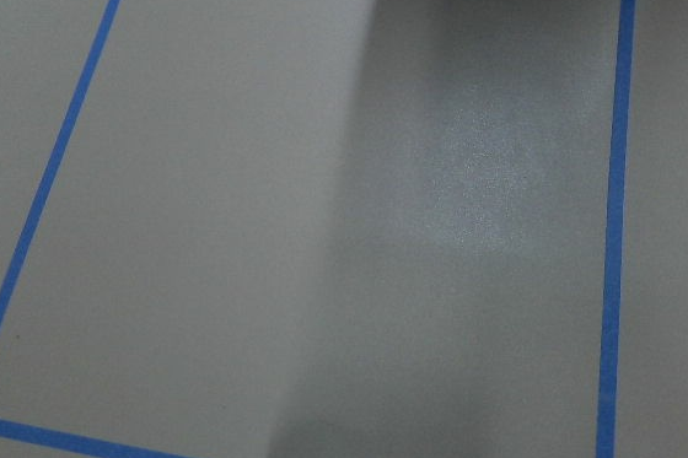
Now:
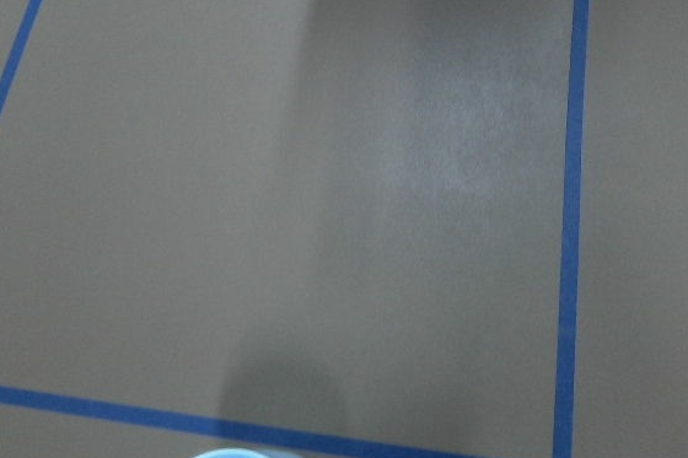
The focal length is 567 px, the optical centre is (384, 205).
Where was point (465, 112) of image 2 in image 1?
[507, 172]
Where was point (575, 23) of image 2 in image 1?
[618, 85]
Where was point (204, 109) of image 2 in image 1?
[252, 163]
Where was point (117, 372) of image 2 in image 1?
[167, 422]
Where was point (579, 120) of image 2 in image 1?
[621, 183]
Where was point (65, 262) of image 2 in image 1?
[118, 310]
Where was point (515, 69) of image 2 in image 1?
[557, 129]
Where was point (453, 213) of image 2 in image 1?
[496, 273]
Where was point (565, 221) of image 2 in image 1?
[607, 285]
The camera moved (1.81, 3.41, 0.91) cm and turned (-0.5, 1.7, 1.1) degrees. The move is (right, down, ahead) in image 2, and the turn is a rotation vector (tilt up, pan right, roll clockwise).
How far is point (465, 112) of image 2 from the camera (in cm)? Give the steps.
Match in image 1: (507, 172)
Lens distortion: small
With the camera's turn undone = (507, 172) rotated by (0.5, -1.7, -1.1) degrees = (489, 165)
Disparity in y = 165 - 112 = 53 px
Pixels from centre = 165 - 205 = -40 px
Depth = (focal length * move down - pixels from centre * move ahead) / disparity = (567 * 3.41 - (-40) * 0.91) / 53 = (1933.47 - (-36.4)) / 53 = 1969.87 / 53 = 37.2 cm
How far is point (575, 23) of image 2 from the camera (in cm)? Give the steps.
Match in image 1: (618, 85)
Lens distortion: small
With the camera's turn undone = (618, 85) rotated by (0.5, -1.7, -1.1) degrees = (597, 77)
Disparity in y = 77 - 23 = 54 px
Pixels from centre = 77 - 205 = -128 px
Depth = (focal length * move down - pixels from centre * move ahead) / disparity = (567 * 3.41 - (-128) * 0.91) / 54 = (1933.47 - (-116.48)) / 54 = 2049.95 / 54 = 38.0 cm
